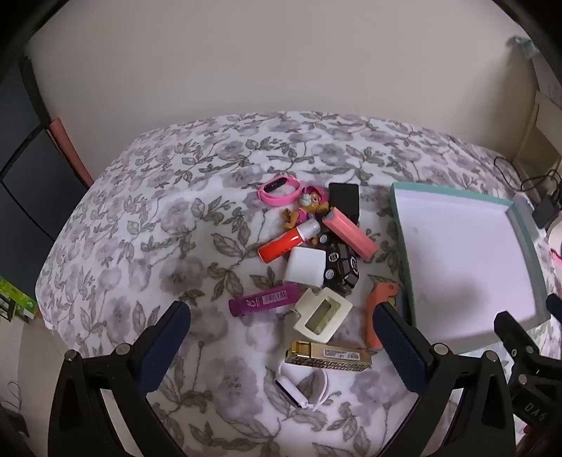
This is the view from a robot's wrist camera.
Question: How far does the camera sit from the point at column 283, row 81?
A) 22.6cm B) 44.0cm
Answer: B)

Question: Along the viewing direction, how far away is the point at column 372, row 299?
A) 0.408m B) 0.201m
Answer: B)

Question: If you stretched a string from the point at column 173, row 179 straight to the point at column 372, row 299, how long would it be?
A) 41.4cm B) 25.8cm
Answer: A)

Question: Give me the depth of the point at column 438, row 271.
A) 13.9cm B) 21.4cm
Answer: B)

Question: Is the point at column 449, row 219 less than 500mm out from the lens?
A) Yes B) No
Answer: A)

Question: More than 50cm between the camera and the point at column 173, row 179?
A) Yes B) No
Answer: B)

